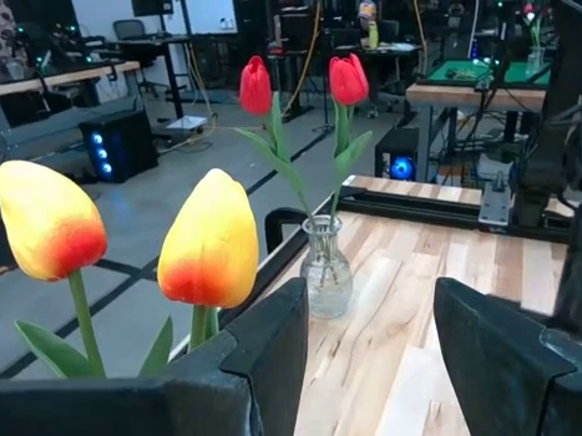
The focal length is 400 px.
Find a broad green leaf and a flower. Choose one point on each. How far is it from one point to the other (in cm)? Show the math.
Broad green leaf: pixel (162, 346), depth: about 16.5 cm
Flower: pixel (49, 211), depth: about 14.1 cm
Difference in the image plane: about 6.2 cm
Depth difference = 16.5 - 14.1 = 2.4 cm
Distance = sqrt(difference in the image plane^2 + depth difference^2) = sqrt(6.2^2 + 2.4^2) = 6.6 cm
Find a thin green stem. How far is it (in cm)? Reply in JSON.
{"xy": [76, 280], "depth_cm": 14.9}
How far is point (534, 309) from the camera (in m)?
0.546
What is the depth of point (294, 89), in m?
4.893
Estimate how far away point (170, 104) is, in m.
5.041
